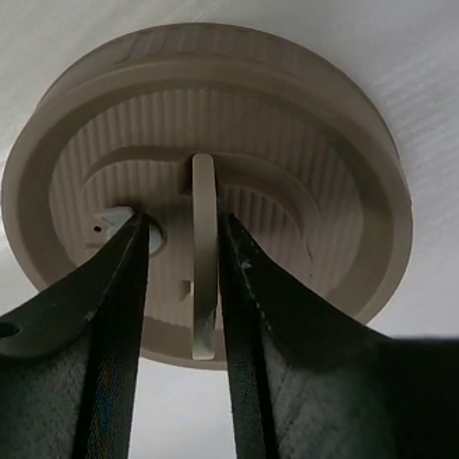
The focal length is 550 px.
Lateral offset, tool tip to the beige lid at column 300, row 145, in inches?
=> right: 1.2 in
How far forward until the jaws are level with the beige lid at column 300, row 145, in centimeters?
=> 0.7 cm
